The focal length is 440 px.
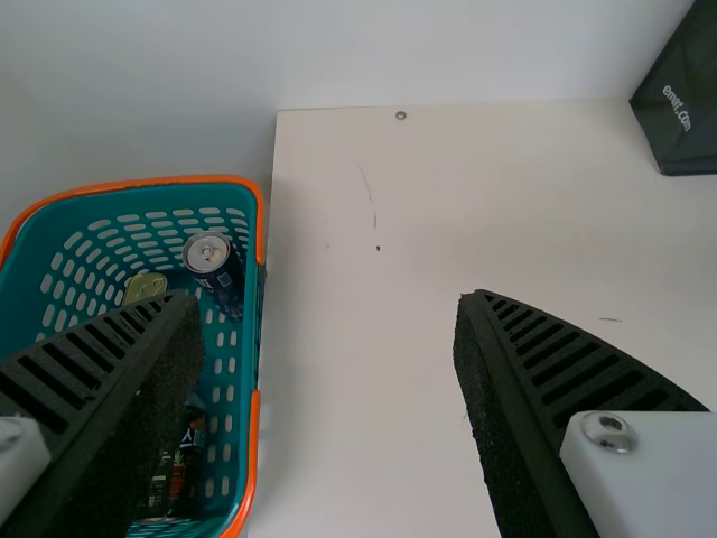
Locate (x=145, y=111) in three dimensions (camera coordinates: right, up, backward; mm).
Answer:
(-290, 205, -590)

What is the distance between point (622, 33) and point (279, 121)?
17.12 inches

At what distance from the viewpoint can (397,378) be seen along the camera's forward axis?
0.43m

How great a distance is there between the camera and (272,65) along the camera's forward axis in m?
0.54

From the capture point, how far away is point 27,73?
53.2 centimetres

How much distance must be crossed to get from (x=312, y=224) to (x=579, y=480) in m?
0.47

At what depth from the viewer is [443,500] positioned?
38.3 cm

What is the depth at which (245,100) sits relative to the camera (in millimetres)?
581

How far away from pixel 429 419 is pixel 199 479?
0.29 metres

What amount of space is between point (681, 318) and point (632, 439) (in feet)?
1.60

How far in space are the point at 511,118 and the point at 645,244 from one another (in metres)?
0.23

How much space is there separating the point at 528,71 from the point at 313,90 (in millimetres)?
278

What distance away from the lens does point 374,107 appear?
59.7 centimetres

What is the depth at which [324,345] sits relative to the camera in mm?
450

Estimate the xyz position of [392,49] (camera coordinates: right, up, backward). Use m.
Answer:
(0.041, 0.256, -0.524)

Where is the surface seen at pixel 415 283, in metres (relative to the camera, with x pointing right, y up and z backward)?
(0.062, -0.022, -0.479)

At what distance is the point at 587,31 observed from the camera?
1.675ft

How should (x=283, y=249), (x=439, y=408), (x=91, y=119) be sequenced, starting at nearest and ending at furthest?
(x=439, y=408), (x=283, y=249), (x=91, y=119)

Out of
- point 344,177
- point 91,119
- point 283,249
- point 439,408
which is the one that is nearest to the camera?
point 439,408

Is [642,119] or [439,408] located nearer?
[439,408]

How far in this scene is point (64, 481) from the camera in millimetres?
63

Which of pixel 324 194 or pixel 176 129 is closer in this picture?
pixel 324 194
